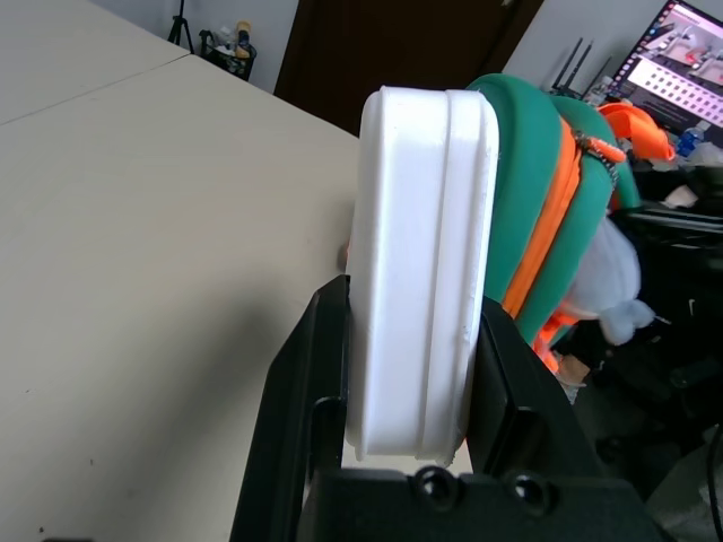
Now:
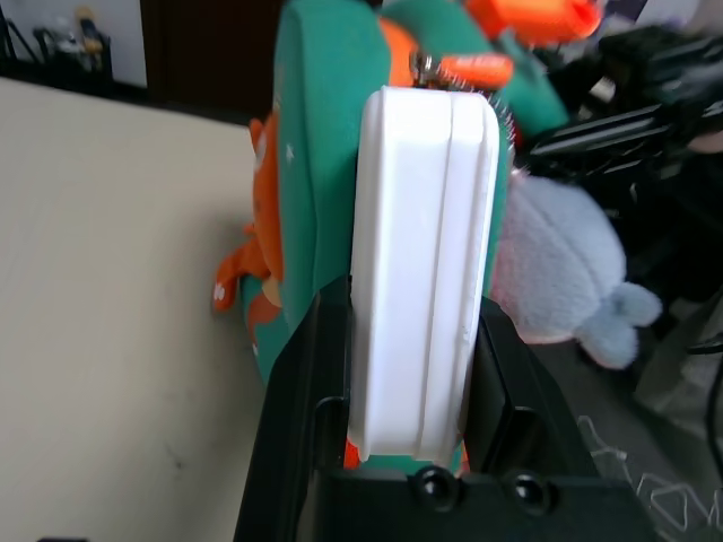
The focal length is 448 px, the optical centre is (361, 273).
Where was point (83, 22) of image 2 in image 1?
[241, 33]
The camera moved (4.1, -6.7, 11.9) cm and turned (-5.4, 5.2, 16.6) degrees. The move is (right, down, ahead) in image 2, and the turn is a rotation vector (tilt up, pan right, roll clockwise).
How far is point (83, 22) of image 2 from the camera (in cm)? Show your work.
Same point in image 1: (241, 33)
Lens distortion: small
Corrected for the turn = (241, 33) rotated by (5.4, -5.2, -16.6) degrees = (112, 22)
Parallax in x = 112 - 83 = 29 px
Pixels from centre = 112 - 361 = -249 px
Depth = (focal length × move right - pixels from centre × move ahead) / parallax = (448 × 4.1 - (-249) × 11.9) / 29 = (1836.8 - (-2963.1)) / 29 = 4799.9 / 29 = 165.5 cm
